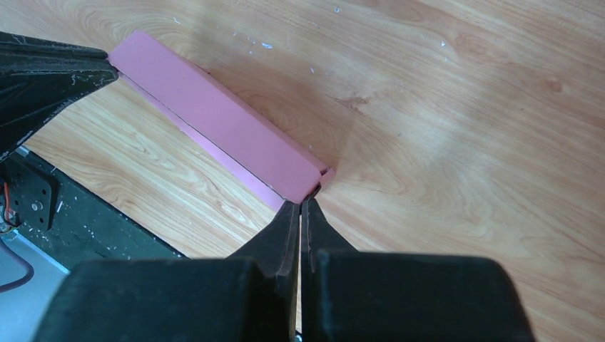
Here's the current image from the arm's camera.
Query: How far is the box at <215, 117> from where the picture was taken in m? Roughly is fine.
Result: ~0.16 m
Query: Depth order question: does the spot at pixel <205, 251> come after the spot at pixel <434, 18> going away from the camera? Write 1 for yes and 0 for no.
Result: 1
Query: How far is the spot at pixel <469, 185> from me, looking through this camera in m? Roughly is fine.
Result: ~0.20 m
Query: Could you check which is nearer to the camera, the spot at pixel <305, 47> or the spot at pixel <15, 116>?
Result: the spot at pixel <15, 116>
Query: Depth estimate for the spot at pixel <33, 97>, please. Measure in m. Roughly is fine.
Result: ~0.14 m
